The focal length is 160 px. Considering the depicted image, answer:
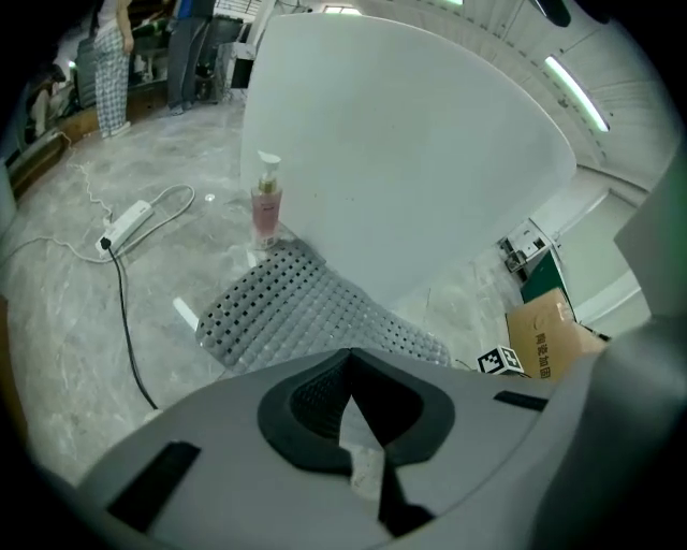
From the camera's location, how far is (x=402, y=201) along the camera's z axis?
0.958ft

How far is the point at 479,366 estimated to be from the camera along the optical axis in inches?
20.98

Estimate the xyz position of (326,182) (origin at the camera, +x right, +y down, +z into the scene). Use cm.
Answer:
(-4.1, -20.5, 34.5)

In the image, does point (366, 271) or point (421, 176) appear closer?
point (421, 176)

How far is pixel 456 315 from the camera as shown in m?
0.637

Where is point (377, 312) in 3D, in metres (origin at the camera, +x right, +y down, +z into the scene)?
(0.101, 0.128, 0.485)

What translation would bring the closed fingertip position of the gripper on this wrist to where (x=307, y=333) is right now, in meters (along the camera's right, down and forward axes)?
(-0.099, 0.100, 0.263)

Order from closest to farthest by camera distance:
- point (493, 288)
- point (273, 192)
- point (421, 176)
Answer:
point (421, 176) < point (273, 192) < point (493, 288)

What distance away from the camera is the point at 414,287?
40.9 cm

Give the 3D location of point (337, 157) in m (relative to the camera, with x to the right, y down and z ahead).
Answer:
(-0.015, -0.236, 0.296)

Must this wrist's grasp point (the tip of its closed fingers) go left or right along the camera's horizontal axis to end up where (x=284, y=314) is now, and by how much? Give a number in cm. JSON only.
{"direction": "left", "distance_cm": 15.4}

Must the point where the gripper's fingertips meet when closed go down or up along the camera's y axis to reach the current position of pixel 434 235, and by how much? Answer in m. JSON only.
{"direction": "up", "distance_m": 0.125}

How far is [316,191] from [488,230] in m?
0.386

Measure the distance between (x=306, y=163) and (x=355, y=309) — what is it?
408mm

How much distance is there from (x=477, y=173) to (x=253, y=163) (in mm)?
579

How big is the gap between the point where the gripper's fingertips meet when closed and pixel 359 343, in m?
0.332

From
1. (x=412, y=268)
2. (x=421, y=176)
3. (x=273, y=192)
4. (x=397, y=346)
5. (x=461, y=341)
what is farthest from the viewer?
(x=461, y=341)

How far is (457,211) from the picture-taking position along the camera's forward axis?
9.82 inches

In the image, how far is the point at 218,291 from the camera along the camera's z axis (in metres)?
0.335

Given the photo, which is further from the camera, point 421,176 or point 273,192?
point 273,192

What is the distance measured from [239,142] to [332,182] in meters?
0.865

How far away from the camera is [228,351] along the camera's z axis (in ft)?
0.912

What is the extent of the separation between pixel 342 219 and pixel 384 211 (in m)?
0.109

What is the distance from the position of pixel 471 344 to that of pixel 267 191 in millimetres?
938

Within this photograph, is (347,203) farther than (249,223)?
No

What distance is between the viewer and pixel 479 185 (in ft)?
0.666

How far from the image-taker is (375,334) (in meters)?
0.442
